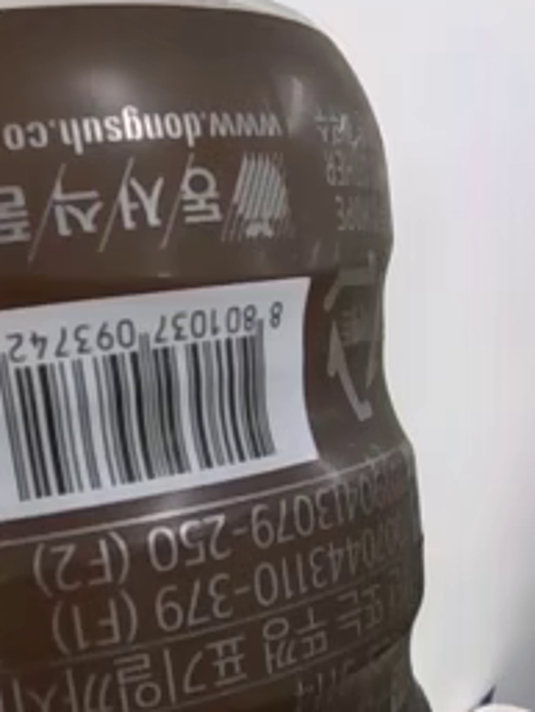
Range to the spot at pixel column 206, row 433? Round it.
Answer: approx. 3 in
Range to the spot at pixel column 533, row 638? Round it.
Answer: approx. 38 in
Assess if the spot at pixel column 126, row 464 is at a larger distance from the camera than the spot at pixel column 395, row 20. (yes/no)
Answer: no
